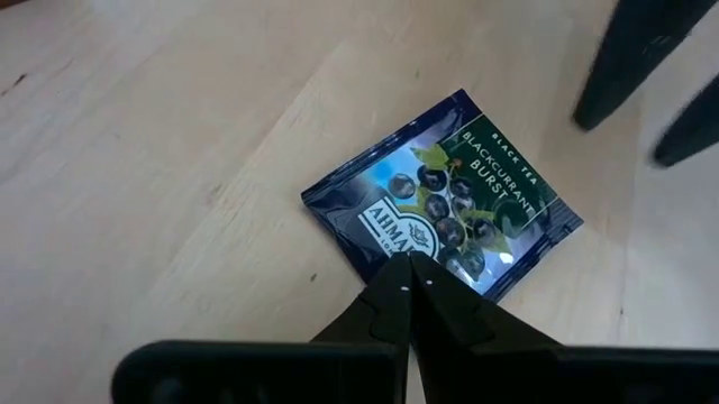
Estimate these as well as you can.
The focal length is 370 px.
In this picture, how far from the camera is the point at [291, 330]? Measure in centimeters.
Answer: Depth: 9.4 cm.
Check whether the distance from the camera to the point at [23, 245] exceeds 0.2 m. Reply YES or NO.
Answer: NO
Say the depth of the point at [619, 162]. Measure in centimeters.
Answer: Roughly 15.1 cm.
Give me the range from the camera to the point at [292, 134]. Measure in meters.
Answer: 0.115 m or so.
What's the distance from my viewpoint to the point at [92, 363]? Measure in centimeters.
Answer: Roughly 8.1 cm.
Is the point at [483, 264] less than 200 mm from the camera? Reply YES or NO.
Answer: YES
